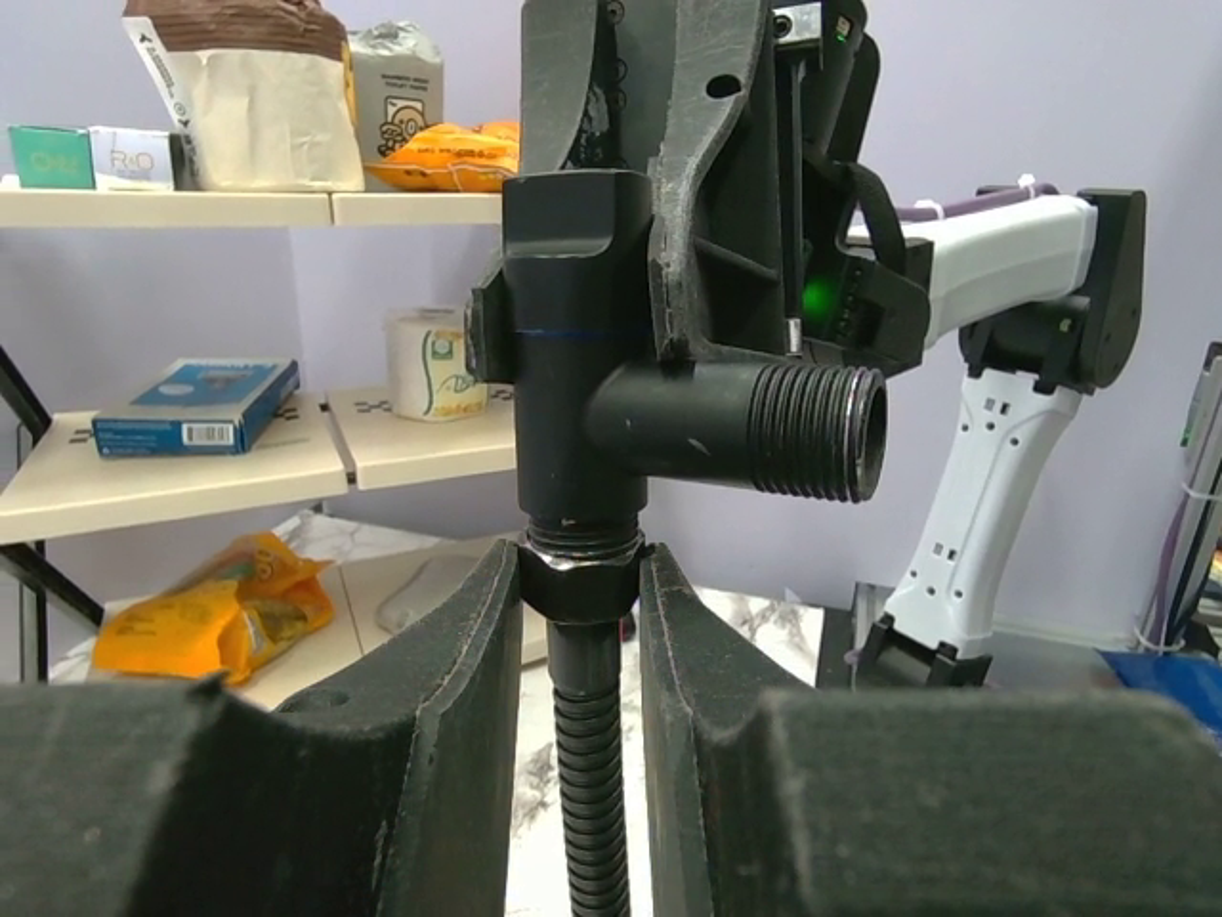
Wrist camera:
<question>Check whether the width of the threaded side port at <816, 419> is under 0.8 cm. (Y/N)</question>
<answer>N.</answer>
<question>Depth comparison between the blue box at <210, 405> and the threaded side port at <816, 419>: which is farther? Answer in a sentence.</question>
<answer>Of the blue box at <210, 405> and the threaded side port at <816, 419>, the more distant from the viewpoint is the blue box.</answer>
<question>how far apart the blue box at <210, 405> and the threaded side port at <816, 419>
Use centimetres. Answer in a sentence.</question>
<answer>The threaded side port at <816, 419> lies at a distance from the blue box at <210, 405> of about 64.2 cm.</answer>
